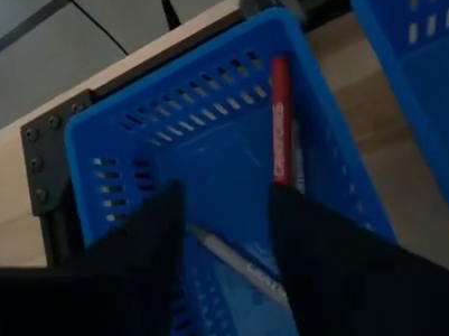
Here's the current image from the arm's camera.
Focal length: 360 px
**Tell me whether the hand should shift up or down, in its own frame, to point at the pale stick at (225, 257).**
Move down.

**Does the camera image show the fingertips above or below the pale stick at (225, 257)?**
In the camera image, the fingertips are above the pale stick at (225, 257).

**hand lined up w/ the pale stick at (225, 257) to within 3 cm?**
no

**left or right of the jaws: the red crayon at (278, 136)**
Going by the photo, right.

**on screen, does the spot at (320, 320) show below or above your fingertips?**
In the photo, the spot at (320, 320) is below the fingertips.

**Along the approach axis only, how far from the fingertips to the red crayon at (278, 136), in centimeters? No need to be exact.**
Something like 4 cm.

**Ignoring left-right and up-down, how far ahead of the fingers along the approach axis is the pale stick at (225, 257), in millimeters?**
It's 49 mm.

